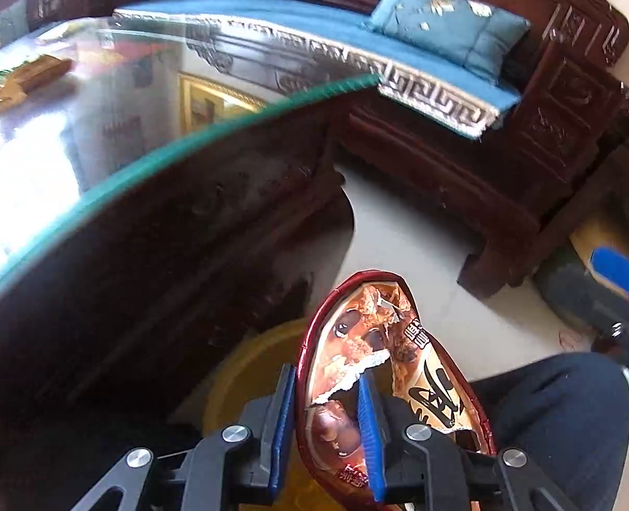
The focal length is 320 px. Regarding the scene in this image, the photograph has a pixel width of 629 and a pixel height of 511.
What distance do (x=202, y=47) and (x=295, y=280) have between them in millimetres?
297

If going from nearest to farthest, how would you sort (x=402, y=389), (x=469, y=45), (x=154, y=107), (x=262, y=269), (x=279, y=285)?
1. (x=402, y=389)
2. (x=154, y=107)
3. (x=262, y=269)
4. (x=279, y=285)
5. (x=469, y=45)

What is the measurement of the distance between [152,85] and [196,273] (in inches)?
6.25

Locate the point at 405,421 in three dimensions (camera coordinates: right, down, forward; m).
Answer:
(0.025, 0.045, 0.076)

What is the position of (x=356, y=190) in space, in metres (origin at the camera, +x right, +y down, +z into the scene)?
(0.126, -0.202, 0.965)

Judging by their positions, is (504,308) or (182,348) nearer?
(182,348)

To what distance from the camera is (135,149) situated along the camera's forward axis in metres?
0.144

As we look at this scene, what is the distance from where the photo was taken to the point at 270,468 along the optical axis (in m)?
0.063

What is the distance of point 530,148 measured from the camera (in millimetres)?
528

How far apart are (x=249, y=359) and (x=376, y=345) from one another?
25.4cm

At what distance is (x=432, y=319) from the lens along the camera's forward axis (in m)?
0.722

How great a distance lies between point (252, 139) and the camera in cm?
19.1

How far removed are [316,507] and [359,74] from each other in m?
0.574

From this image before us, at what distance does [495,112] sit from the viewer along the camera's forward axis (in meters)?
0.527

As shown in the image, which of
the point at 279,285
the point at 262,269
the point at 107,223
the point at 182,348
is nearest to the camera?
the point at 107,223

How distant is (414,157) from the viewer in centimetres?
70.2

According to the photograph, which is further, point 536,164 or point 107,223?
point 536,164

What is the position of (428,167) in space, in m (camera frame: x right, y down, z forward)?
(0.263, -0.211, 0.694)

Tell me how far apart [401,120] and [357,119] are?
11.4 centimetres

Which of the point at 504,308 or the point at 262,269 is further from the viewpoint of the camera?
the point at 504,308

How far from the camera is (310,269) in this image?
1.369ft

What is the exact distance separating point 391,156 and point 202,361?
2.082 feet

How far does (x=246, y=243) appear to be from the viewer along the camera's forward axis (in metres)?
0.295
